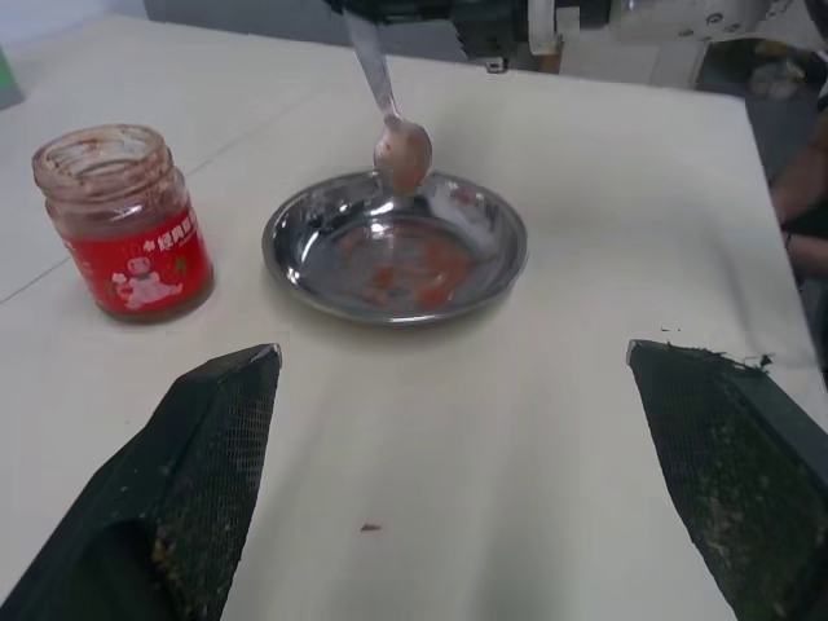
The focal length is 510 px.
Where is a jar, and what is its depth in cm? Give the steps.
Pixel: (127, 220)
Endpoints: (89, 128), (164, 317)
Apparent size = √((164 - 89)² + (317 - 128)²) = 203 px
Actual size ≈ 9.2 cm
Depth = focal length × actual size / apparent size = 510 × 9.2 / 203 = 23.1 cm
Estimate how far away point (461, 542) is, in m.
0.179
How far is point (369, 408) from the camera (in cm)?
22.0
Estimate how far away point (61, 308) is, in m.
0.263
